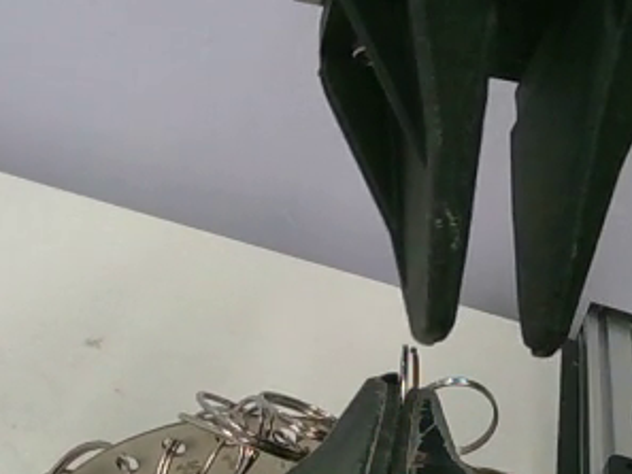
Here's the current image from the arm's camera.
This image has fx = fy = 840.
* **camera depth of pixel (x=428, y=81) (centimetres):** 15.5
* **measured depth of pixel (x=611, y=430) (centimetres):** 57.8
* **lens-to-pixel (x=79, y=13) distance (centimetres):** 73.9
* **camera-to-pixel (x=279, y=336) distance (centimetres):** 61.3
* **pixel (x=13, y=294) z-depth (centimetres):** 60.4
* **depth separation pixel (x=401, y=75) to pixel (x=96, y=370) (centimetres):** 37.2
